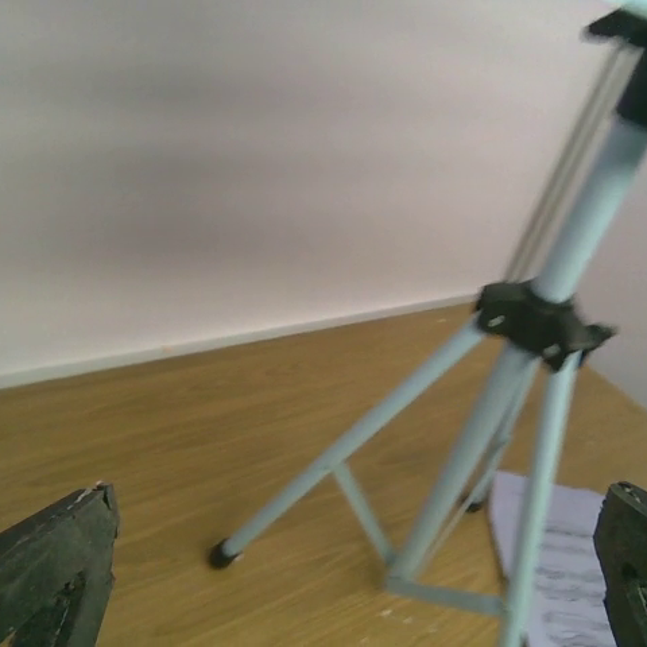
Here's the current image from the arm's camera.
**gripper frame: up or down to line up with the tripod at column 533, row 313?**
Move the gripper down.

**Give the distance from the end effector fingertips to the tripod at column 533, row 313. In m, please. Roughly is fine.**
My estimate: 0.20 meters.

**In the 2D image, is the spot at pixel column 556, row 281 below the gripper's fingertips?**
No.

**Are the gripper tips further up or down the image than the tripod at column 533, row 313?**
The gripper tips are further down in the image.

